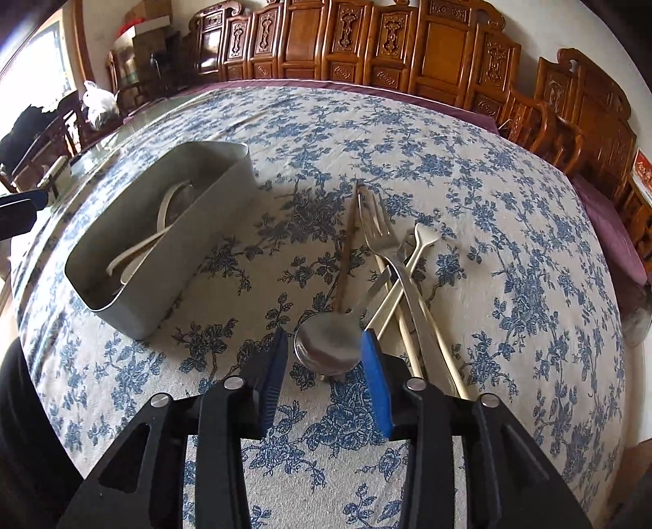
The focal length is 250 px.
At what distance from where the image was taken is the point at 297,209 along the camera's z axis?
242 millimetres

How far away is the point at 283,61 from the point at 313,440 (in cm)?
153.6

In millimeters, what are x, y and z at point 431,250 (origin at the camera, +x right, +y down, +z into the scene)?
(97, -22, 213)

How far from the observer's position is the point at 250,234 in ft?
0.733

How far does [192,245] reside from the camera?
0.607 ft

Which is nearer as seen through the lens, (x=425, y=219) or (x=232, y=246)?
(x=232, y=246)

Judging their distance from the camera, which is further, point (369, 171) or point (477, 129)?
point (477, 129)

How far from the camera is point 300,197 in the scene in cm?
25.2

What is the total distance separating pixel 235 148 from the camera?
0.753 feet

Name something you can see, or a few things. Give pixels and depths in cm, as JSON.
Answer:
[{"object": "blue floral cloth", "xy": [489, 204], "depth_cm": 25.8}, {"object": "fork", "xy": [381, 240], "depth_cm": 21.9}, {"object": "grey rectangular bin", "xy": [171, 248], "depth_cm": 16.2}, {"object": "steel spoon", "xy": [328, 344], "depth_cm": 14.9}]

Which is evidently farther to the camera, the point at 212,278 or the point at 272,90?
the point at 272,90

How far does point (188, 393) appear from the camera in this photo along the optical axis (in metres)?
0.143

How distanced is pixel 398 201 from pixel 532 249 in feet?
0.573

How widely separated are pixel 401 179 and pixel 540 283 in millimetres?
200

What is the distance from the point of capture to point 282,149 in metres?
0.314

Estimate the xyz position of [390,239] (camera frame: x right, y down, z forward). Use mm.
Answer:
(60, -32, 220)

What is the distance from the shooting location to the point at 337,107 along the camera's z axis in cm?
41.9

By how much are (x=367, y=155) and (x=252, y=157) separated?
0.155 m
